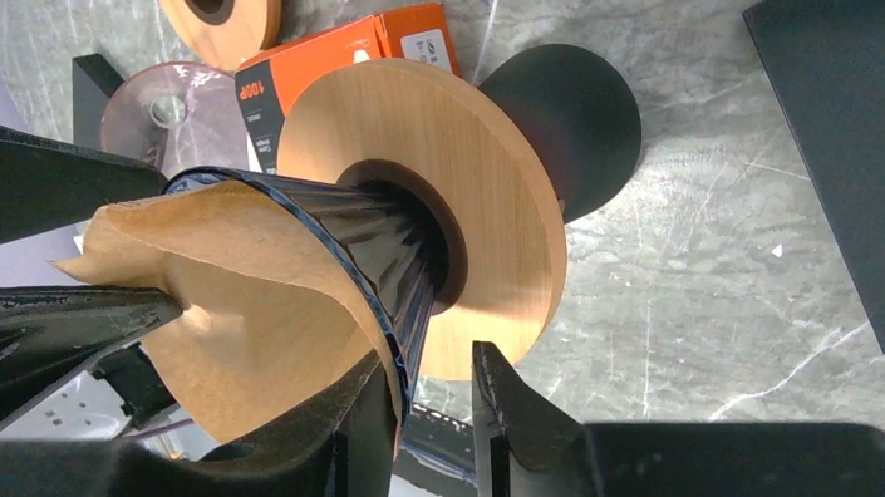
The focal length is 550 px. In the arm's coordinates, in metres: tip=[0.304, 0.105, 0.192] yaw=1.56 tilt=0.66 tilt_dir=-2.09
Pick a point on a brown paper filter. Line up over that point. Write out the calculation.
Brown paper filter: at (210, 244)
Where the gripper would land: (507, 286)
Error right in the picture ≈ -0.039 m
Error up in the picture ≈ 0.037 m
Picture right, in the arm's axes = (cos(yaw), sin(yaw)) = (cos(1.56), sin(1.56)) = (0.011, 1.000)
Picture up, in the arm's axes = (-sin(yaw), cos(yaw)) = (-1.000, 0.011)
Move = error right * picture right + error up * picture up = -0.039 * (0.011, 1.000) + 0.037 * (-1.000, 0.011) = (-0.037, -0.039) m
New position = tip + move = (0.304, 0.105) + (-0.037, -0.039) = (0.267, 0.066) m
Distance to move = sqrt((-0.037)^2 + (-0.039)^2) = 0.054 m
Already lined up (within 0.02 m)? 0.054 >= 0.02, so no
